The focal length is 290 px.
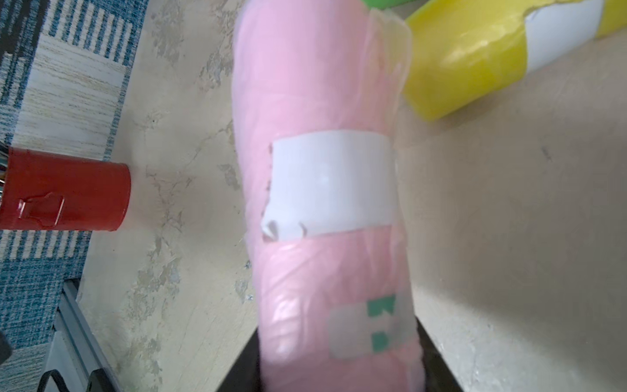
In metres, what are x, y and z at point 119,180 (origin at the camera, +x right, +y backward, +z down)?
(-0.261, -0.422, -0.022)

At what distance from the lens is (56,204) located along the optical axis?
37.1cm

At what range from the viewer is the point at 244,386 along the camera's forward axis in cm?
7.2

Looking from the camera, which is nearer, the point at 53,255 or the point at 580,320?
the point at 580,320

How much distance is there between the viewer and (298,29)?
78mm

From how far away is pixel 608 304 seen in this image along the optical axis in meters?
0.111

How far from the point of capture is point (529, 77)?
5.18 inches

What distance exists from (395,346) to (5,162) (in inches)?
17.48

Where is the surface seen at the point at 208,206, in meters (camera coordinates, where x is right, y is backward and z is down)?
(-0.102, -0.300, 0.008)

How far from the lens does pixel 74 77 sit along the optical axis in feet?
1.613

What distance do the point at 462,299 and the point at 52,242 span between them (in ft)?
2.103

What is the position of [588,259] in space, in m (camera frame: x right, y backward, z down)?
(0.115, -0.115, 0.025)

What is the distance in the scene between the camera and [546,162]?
12.6cm

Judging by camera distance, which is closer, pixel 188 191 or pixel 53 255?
pixel 188 191

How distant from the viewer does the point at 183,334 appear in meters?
0.304

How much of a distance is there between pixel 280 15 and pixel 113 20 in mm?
586

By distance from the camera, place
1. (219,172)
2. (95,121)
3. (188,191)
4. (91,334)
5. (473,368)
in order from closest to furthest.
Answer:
(473,368)
(219,172)
(188,191)
(91,334)
(95,121)

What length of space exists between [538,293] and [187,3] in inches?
18.18

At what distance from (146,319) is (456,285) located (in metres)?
0.342

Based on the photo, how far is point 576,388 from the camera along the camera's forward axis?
0.381 feet

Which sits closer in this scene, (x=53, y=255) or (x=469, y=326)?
(x=469, y=326)

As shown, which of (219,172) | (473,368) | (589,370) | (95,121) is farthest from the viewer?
(95,121)

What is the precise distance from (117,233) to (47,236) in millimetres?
190
